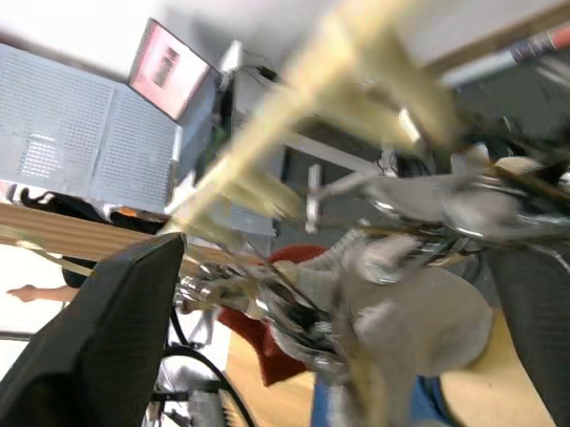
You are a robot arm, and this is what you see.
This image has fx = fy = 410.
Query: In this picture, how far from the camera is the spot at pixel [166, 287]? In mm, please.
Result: roughly 94 millimetres
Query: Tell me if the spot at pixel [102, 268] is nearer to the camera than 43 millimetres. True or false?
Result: false
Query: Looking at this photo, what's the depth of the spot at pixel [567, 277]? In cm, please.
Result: roughly 7.1 centimetres
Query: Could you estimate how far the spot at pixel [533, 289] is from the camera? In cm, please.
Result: roughly 8.0 centimetres
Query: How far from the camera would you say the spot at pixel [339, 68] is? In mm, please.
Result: roughly 102 millimetres
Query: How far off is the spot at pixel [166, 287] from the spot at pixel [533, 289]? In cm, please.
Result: roughly 7.7 centimetres
